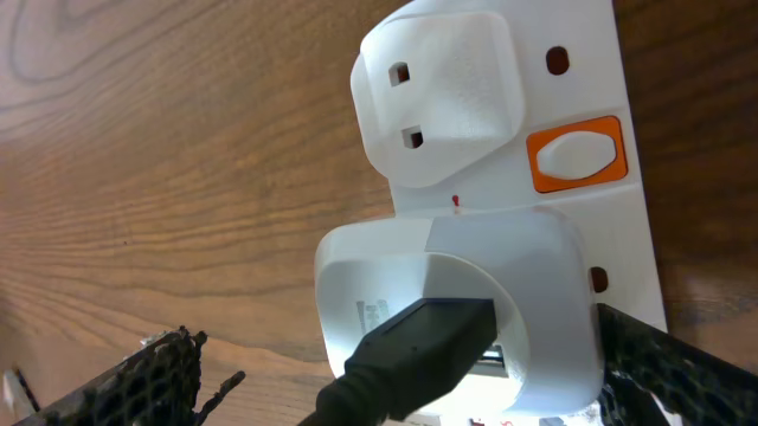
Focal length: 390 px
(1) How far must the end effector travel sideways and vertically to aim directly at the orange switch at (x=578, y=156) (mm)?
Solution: right: 50 millimetres and up: 44 millimetres
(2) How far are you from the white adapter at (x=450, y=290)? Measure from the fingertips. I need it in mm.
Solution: about 29 millimetres
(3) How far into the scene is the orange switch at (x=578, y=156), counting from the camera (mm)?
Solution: about 94 millimetres
